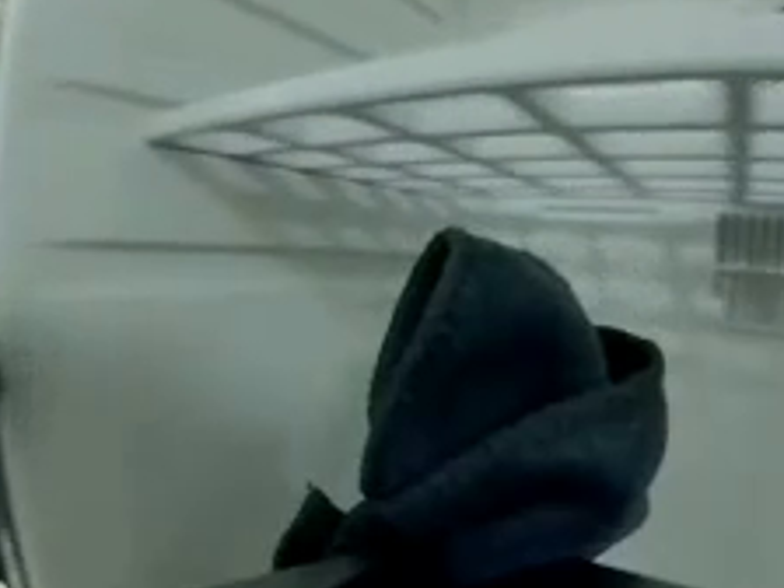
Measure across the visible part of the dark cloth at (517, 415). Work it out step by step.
Actual span ≈ 6.0 cm
Edges: (436, 580), (577, 295)
Apparent span = sqrt((577 - 436)^2 + (580 - 295)^2) = 318 px
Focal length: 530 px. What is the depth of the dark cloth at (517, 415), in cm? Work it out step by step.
Depth = focal length * actual span / apparent span = 530 * 6.0 / 318 = 10.0 cm
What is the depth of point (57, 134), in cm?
10.7
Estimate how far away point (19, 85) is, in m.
0.098
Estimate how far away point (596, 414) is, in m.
0.093
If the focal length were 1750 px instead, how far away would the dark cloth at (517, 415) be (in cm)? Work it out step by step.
Depth = focal length * actual span / apparent span = 1750 * 6.0 / 318 = 33.0 cm
